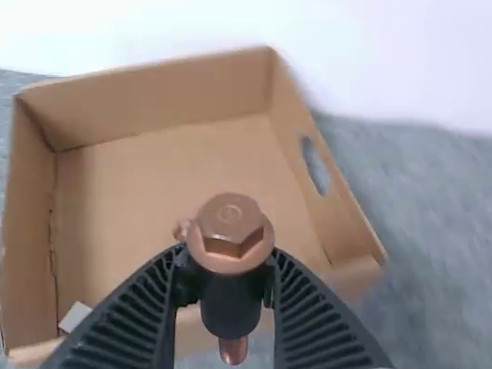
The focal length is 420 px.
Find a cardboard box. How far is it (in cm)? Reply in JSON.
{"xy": [120, 150], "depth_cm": 35.3}
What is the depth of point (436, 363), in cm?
26.5
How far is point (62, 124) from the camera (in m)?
0.32
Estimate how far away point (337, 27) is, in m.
0.33
